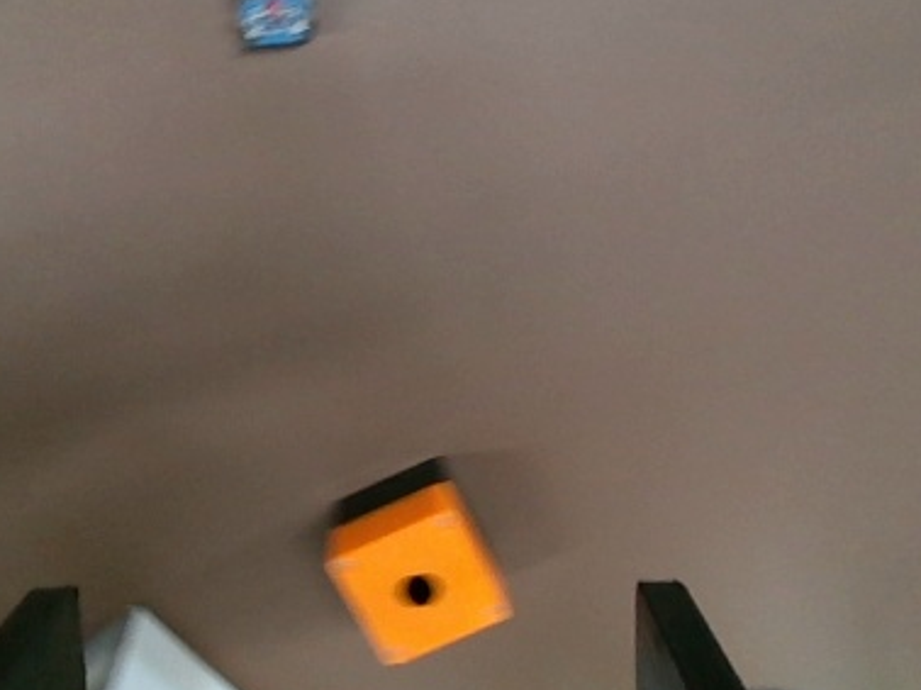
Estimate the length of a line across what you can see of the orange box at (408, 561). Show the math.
Actual size ≈ 9.9 cm
Endpoints: (370, 485), (449, 642)
Size in the image = √((449 − 370)² + (642 − 485)²) = 176 px
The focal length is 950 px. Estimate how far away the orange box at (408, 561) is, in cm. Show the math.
Distance from the camera = focal length × actual size / size in the image = 950 × 9.9 / 176 = 53.4 cm
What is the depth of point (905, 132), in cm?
52.4
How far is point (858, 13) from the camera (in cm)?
50.5
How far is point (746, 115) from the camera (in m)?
0.52
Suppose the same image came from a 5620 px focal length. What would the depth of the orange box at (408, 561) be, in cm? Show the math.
Distance from the camera = focal length × actual size / size in the image = 5620 × 9.9 / 176 = 316.1 cm
